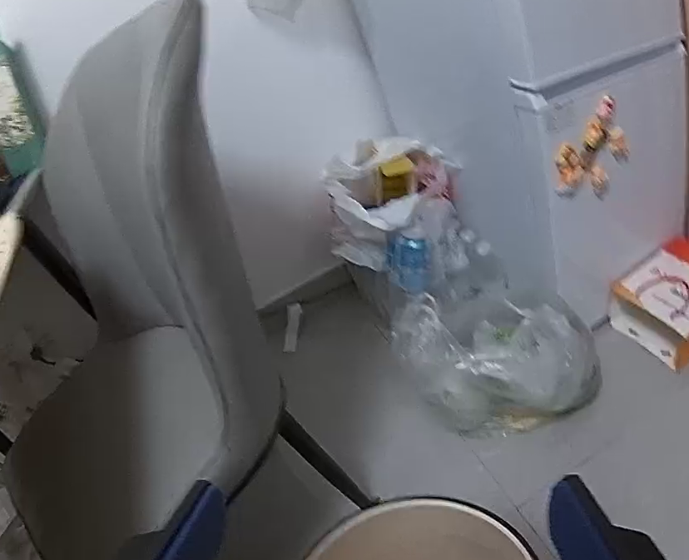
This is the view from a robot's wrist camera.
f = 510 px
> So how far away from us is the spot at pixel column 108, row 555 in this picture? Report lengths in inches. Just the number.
19.3
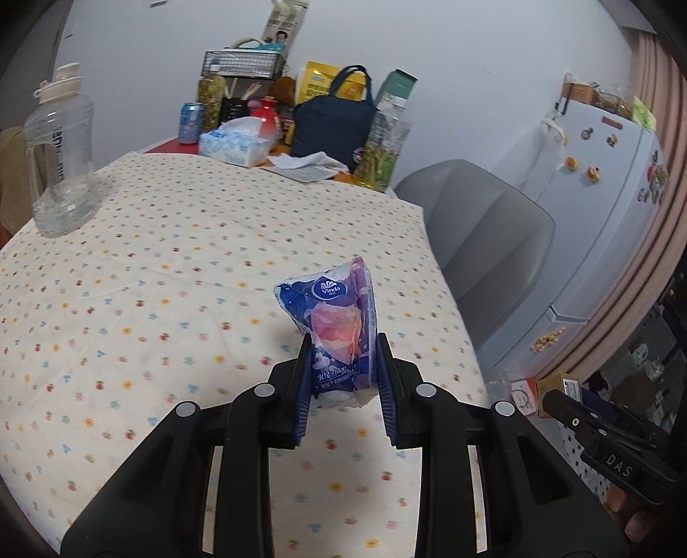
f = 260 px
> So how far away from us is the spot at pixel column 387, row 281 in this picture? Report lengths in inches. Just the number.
12.8
